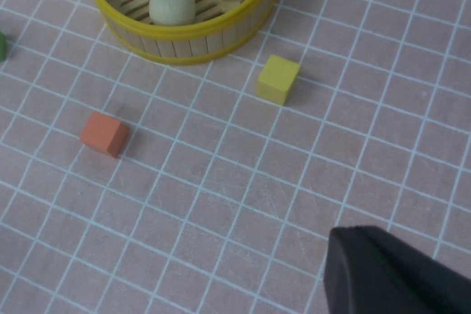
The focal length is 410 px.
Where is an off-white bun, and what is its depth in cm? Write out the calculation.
Pixel: (171, 5)
Endpoints: (149, 8), (195, 8)
Span in the image = 195 - 149 = 46 px
Physical span ~ 5.0 cm
Distance = focal length * physical span / span in the image = 410 * 5.0 / 46 = 44.6 cm
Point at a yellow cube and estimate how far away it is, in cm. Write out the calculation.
Pixel: (277, 77)
Endpoints: (267, 100), (285, 59)
Span in the image = sqrt((285 - 267)**2 + (100 - 59)**2) = 45 px
Physical span ~ 4.8 cm
Distance = focal length * physical span / span in the image = 410 * 4.8 / 45 = 43.7 cm
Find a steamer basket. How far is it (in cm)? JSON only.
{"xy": [229, 20], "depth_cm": 42.5}
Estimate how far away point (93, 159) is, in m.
0.468
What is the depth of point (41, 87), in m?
0.506
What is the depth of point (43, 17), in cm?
53.1
